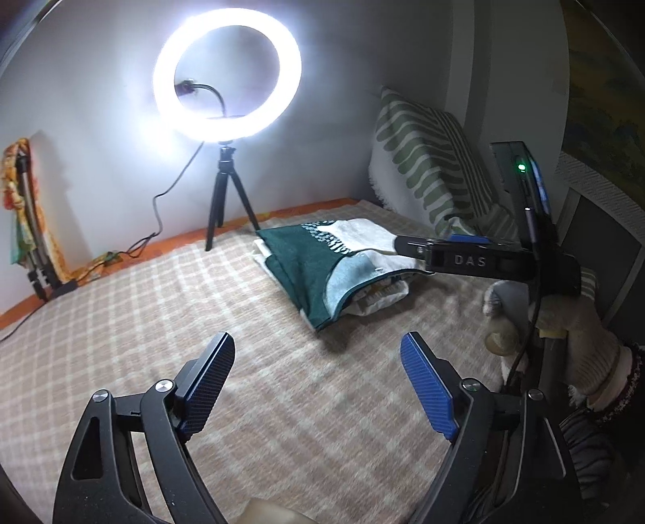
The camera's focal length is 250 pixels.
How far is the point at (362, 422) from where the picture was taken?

Its depth is about 8.6 inches.

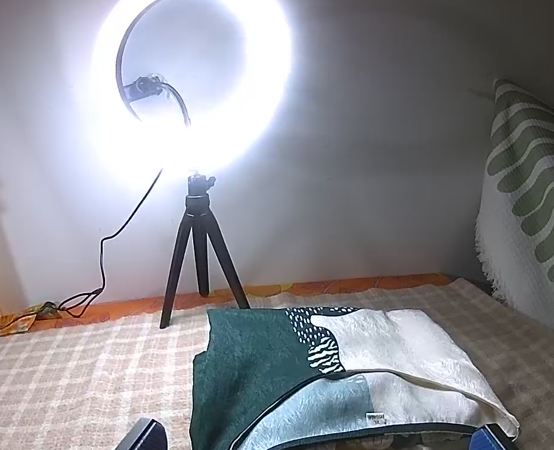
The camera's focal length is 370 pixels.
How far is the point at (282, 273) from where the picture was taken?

Its depth is about 25.9 inches.

